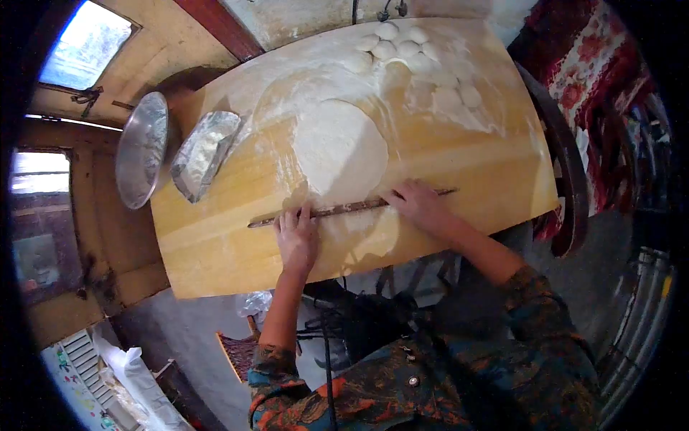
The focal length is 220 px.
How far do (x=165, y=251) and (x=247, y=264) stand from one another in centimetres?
32.8

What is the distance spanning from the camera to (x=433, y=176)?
434 mm

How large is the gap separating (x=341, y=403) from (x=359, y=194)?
1.202 feet

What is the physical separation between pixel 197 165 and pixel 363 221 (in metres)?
0.43

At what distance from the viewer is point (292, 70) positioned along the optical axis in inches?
17.30

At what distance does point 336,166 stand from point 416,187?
0.17 meters

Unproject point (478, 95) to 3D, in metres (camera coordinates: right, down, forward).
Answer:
(0.314, -0.286, 0.402)

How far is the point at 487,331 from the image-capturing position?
0.25 meters

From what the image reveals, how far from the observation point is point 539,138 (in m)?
0.39

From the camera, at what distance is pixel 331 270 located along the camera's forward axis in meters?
0.47

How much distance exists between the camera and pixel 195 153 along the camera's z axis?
1.458 feet

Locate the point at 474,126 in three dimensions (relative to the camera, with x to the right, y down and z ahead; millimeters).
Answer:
(290, -200, 410)

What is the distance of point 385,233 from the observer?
17.65 inches

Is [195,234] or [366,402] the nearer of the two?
[366,402]

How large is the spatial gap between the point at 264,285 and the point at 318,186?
266 millimetres

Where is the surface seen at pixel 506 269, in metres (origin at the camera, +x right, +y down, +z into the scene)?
(0.277, 0.094, 0.301)

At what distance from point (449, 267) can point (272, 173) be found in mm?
798

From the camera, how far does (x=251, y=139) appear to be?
1.510 ft

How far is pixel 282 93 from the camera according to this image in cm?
44.7
